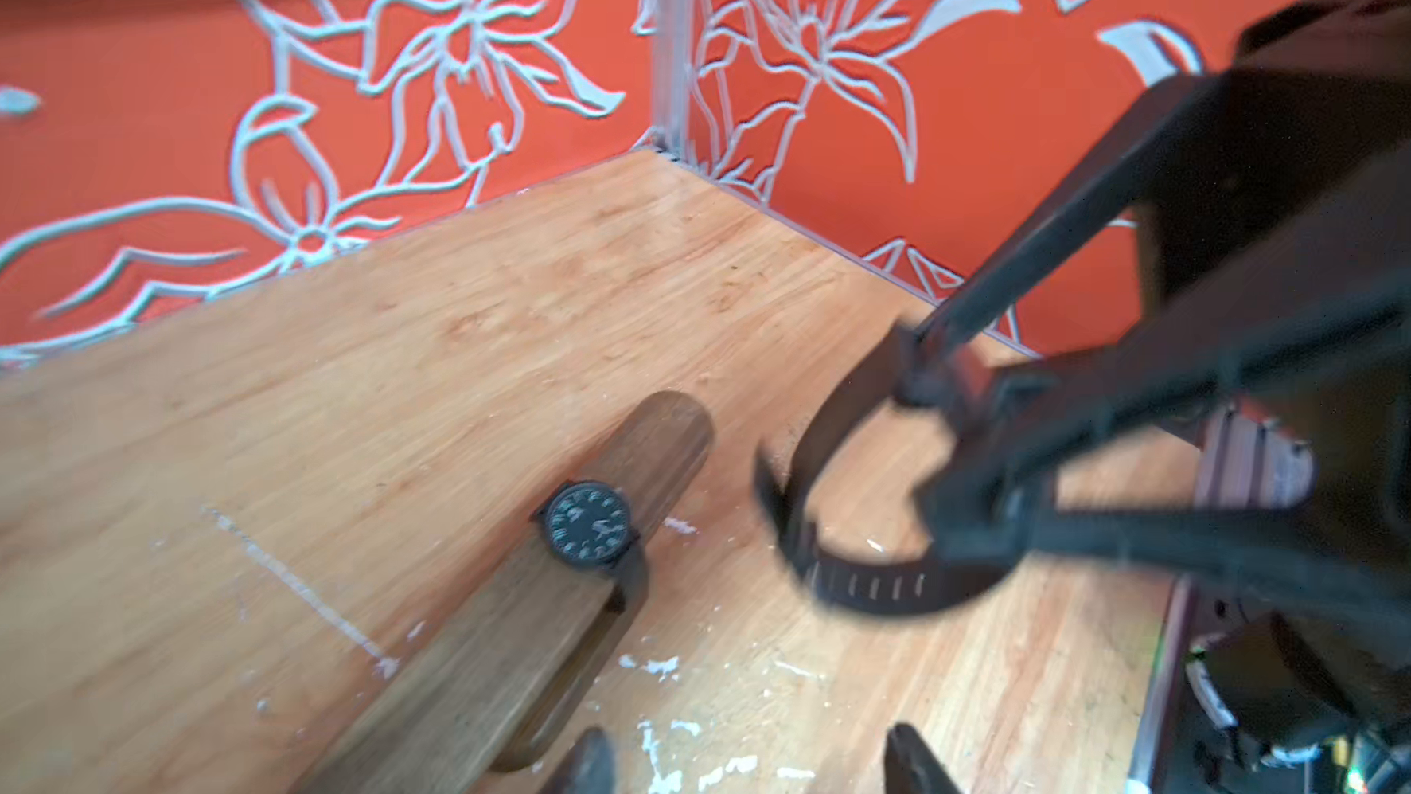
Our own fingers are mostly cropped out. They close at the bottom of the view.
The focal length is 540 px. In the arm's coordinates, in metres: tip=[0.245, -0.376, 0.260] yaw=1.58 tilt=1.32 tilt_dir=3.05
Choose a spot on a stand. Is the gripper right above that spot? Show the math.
Stand: at (466, 705)
Where the gripper would land: below the picture
Error right in the picture ~ -0.064 m
Error up in the picture ~ 0.065 m
Picture right, in the arm's axes = (cos(yaw), sin(yaw)) = (cos(1.58), sin(1.58)) = (-0.009, 1.000)
Picture up, in the arm's axes = (-sin(yaw), cos(yaw)) = (-1.000, -0.009)
Move = error right * picture right + error up * picture up = -0.064 * (-0.009, 1.000) + 0.065 * (-1.000, -0.009) = (-0.064, -0.065) m
Target = tip + move = (0.245, -0.376) + (-0.064, -0.065) = (0.181, -0.441) m
Length of the move = sqrt((-0.064)**2 + (-0.065)**2) = 0.091 m
Lined up (within 0.02 m)? 0.091 >= 0.02, so no
